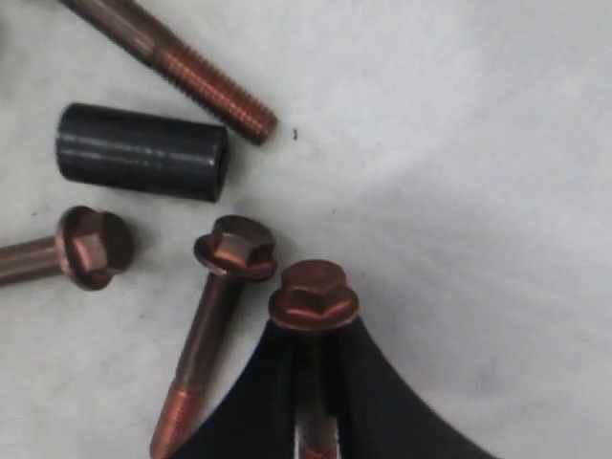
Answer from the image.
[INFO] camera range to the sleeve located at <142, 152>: 98mm
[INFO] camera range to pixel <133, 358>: 130mm
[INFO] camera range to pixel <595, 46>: 105mm
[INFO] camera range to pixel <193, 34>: 103mm
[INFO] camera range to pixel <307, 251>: 121mm
